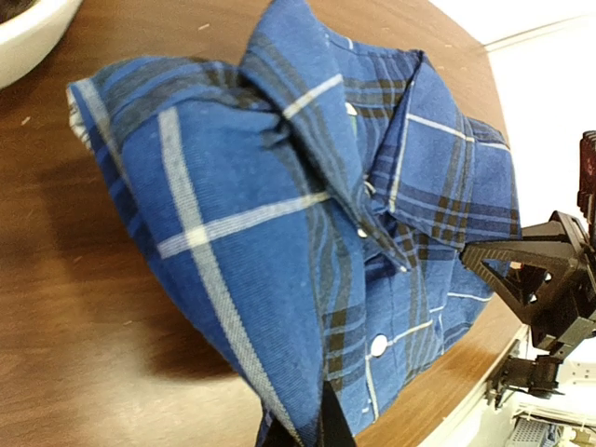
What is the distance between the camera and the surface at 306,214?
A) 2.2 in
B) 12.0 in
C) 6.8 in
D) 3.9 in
D

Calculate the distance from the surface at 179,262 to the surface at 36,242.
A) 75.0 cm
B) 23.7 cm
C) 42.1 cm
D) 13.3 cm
D

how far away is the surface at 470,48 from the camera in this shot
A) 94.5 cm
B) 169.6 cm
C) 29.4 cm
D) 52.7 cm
D

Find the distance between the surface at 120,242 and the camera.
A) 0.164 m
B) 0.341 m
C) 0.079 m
A

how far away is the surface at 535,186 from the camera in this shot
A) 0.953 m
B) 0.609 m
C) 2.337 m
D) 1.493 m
B

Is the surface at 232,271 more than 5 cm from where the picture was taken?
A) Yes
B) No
A

